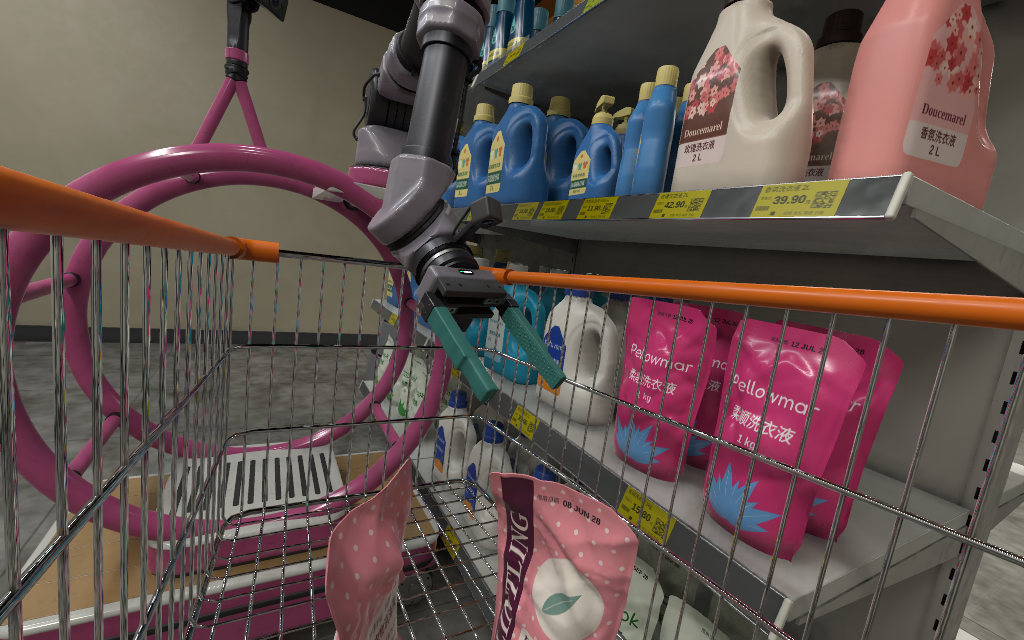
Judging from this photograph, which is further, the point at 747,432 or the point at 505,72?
the point at 505,72

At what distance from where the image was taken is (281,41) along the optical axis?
9.631 ft

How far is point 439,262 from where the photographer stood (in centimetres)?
43.8

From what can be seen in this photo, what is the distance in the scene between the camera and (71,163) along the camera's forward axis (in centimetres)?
256.4

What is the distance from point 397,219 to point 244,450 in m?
0.383

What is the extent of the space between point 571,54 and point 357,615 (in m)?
1.232

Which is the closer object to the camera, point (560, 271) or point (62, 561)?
point (62, 561)

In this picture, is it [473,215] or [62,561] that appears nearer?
[62,561]

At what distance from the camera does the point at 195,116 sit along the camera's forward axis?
279.5cm

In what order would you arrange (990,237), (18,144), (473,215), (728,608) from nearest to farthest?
(473,215)
(990,237)
(728,608)
(18,144)

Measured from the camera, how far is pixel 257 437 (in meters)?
1.832

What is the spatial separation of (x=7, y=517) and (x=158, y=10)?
3.702 metres

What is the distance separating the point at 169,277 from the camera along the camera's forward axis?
289.0 cm

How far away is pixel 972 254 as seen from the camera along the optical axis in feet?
1.662

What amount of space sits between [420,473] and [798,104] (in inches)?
54.02

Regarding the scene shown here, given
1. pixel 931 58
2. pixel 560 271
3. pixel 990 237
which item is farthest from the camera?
pixel 560 271

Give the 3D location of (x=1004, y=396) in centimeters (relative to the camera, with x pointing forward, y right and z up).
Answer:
(70.1, 79.6, -12.4)

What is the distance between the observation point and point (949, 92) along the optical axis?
496 mm

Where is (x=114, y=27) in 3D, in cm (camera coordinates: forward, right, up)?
(254.1, -232.9, 171.4)

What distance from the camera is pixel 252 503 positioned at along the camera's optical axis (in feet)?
3.216

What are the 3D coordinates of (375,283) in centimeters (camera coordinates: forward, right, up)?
(354.3, -111.5, 29.8)

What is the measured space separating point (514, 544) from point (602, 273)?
4.141ft

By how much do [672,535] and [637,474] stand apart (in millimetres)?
123
